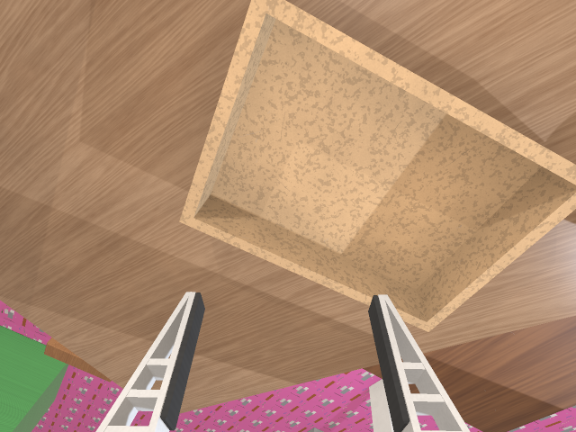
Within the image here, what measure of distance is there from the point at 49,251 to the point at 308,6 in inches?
11.40

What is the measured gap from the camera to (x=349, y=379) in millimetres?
1812

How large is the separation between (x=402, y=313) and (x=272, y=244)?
103 mm

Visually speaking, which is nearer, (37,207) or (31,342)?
(37,207)

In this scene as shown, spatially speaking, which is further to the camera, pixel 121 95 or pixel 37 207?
pixel 37 207

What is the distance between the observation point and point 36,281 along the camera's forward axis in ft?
0.982

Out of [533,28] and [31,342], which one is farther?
[31,342]

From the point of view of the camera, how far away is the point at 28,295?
313 millimetres

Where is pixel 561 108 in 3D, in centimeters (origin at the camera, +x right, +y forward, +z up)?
(15.0, 16.8, 5.9)

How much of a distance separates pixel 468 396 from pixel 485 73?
1.010 feet

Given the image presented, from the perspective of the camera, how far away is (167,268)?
0.269m

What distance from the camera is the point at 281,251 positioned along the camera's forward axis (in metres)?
0.206

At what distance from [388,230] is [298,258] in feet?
0.222

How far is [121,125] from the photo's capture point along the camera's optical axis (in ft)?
0.671

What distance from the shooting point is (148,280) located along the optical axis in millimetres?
279

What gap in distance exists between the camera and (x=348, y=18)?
0.521 feet

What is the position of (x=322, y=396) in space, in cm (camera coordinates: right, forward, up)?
(21.9, 194.0, -114.0)
